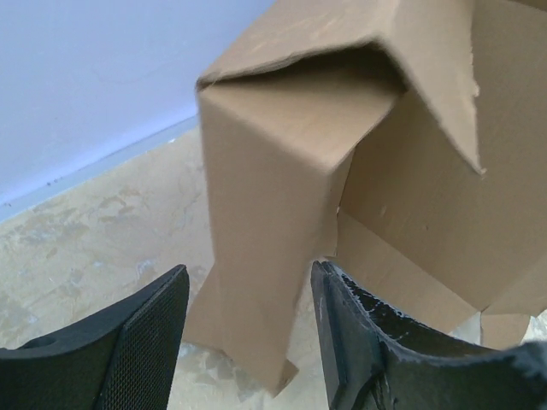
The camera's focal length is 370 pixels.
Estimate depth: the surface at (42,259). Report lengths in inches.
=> Approximately 15.0in.
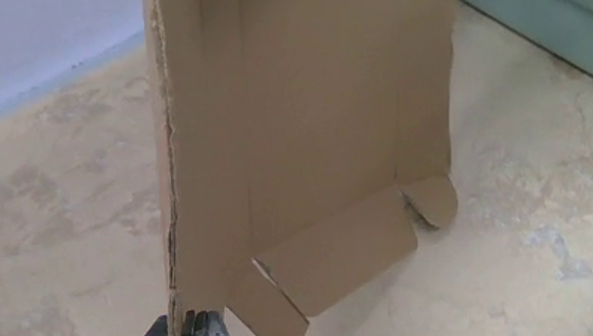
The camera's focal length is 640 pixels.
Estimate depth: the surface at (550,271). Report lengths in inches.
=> Approximately 21.2in.
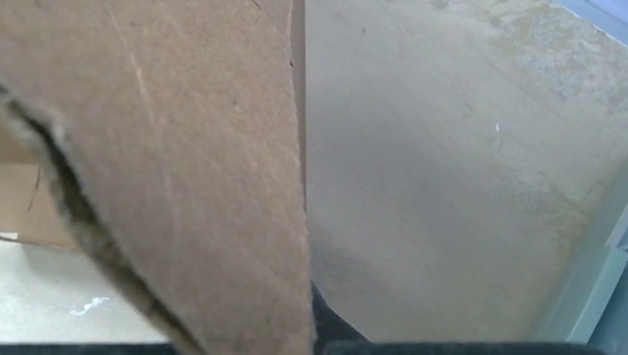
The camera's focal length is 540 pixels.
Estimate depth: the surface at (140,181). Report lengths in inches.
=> Approximately 2.5in.
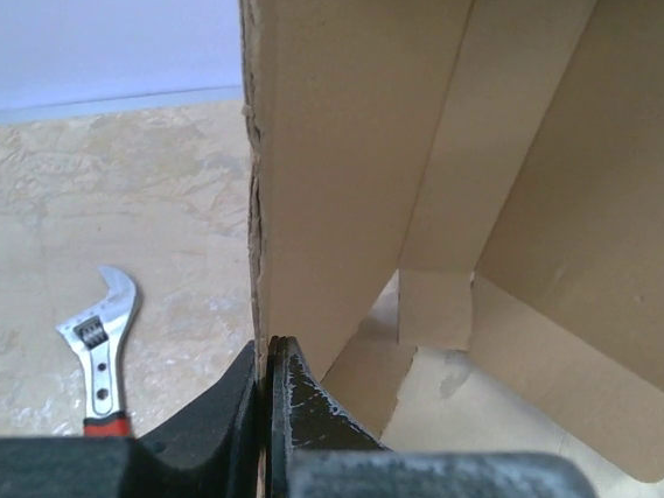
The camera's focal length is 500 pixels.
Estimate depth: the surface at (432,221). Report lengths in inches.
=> Approximately 13.5in.
